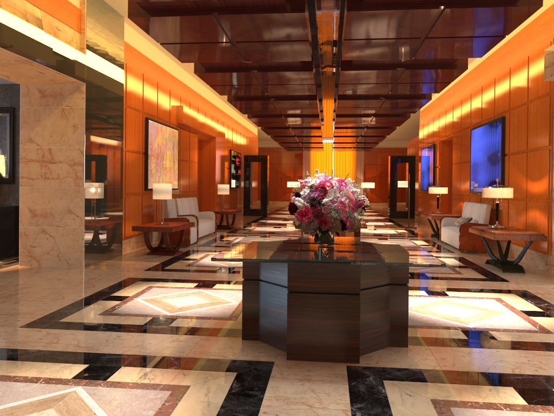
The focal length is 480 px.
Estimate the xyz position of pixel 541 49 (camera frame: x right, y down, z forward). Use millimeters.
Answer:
(4096, -2159, 7415)

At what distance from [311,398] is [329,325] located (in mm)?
667

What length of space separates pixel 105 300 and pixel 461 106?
9.87 metres

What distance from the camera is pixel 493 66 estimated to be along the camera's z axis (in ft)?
31.7

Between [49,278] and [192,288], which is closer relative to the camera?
[192,288]

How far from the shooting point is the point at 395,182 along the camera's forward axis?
19114 millimetres

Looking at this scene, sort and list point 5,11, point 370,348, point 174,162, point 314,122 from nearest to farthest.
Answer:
1. point 370,348
2. point 5,11
3. point 174,162
4. point 314,122

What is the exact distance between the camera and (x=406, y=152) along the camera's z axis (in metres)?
30.4

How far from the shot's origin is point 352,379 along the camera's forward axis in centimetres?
311

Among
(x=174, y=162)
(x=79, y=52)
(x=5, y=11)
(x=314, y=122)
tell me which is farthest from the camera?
(x=314, y=122)

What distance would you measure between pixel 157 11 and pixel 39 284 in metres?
3.66

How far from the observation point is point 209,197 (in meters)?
15.0

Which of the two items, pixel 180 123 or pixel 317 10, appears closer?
pixel 317 10

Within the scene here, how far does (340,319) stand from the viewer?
341 cm

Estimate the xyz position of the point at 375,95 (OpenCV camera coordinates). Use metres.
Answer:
(2.28, -2.17, 11.12)

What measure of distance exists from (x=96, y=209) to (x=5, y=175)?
2177 millimetres

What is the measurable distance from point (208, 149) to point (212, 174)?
803 mm

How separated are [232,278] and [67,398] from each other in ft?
12.2

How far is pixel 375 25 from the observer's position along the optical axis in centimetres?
605

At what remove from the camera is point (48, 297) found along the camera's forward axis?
5.26 meters

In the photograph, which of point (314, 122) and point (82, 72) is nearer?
point (82, 72)

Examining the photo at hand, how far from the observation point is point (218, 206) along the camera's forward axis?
1542cm

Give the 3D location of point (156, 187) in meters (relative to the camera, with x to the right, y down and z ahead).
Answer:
(-2.12, -0.02, 8.43)
